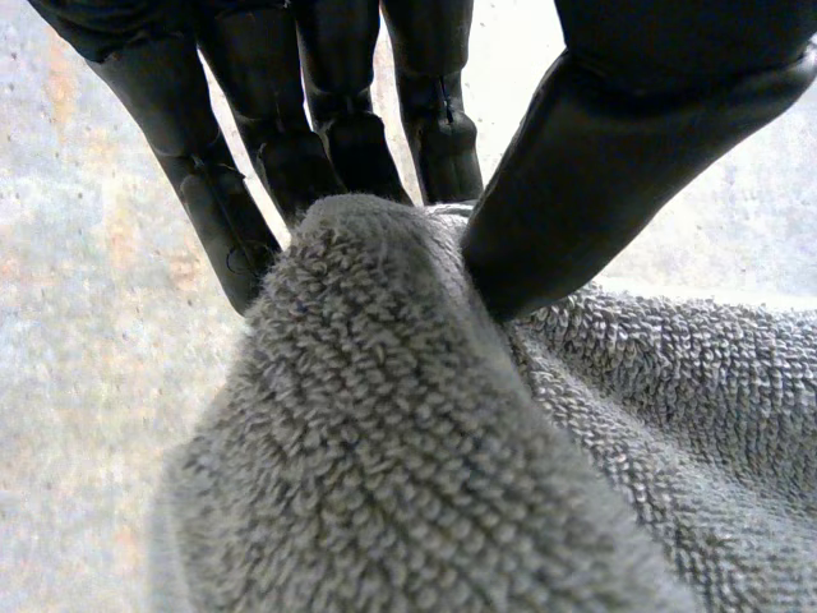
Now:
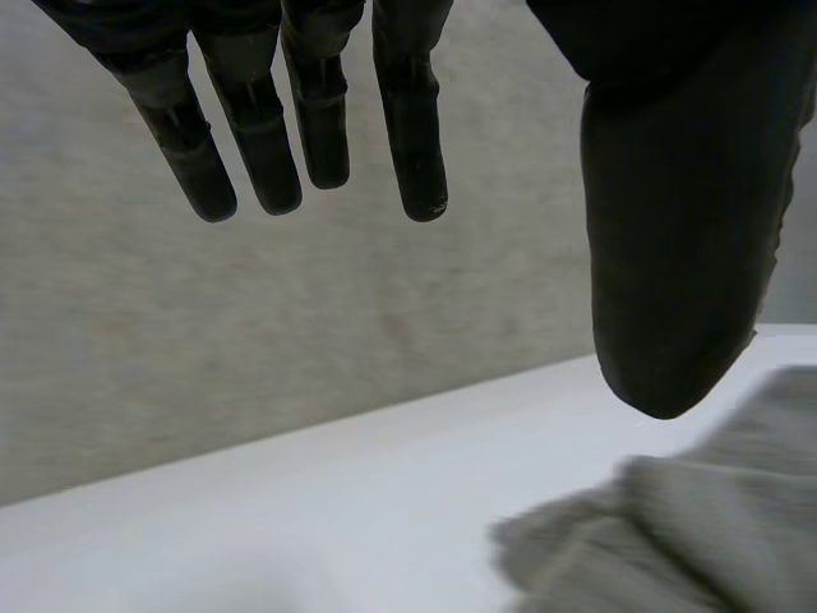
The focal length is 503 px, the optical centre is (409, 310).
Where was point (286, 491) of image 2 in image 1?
out of view
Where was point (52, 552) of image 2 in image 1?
out of view
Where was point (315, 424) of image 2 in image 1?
out of view
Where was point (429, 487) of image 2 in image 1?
out of view
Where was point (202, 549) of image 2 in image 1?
out of view
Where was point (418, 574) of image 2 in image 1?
out of view
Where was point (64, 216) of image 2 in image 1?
[101, 399]
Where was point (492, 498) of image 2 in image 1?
out of view
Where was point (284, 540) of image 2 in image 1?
out of view
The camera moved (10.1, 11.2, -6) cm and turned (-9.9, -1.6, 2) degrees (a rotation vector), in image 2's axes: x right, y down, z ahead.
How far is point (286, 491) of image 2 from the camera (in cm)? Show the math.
In image 1: out of view, so can't triangulate
Depth ≈ 46.3 cm
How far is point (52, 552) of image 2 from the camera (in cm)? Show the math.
In image 1: out of view, so can't triangulate
Depth ≈ 39.0 cm
